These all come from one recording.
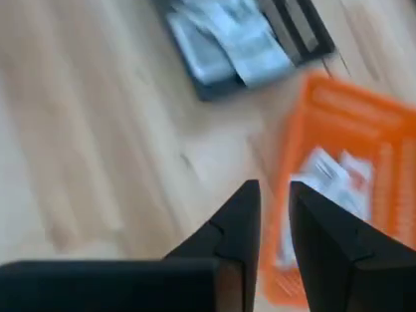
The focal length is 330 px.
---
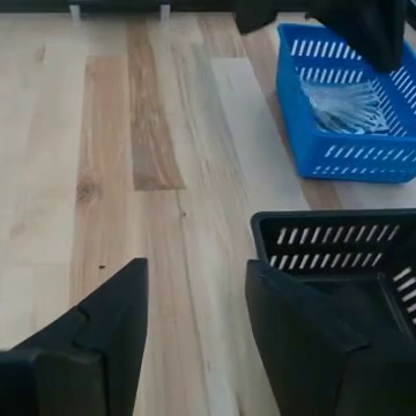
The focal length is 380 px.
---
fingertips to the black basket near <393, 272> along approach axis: 0.11 m.
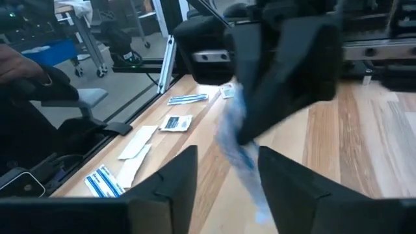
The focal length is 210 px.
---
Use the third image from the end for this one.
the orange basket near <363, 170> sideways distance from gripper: Right by 0.09 m.
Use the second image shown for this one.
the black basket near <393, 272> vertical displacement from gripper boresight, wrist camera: Down by 0.07 m.
